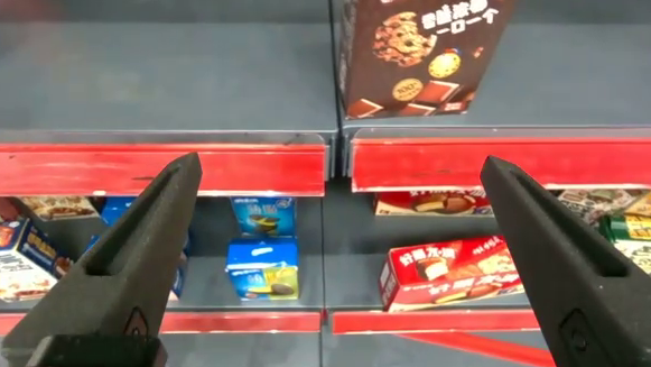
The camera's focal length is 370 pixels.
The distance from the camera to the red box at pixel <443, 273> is 51.9 centimeters.
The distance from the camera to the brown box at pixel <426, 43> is 21.8 centimeters.
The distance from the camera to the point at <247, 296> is 57.4 centimeters.
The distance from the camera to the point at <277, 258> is 50.5 centimeters.
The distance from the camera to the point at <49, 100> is 28.2 centimeters.
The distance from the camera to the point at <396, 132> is 26.2 centimeters.
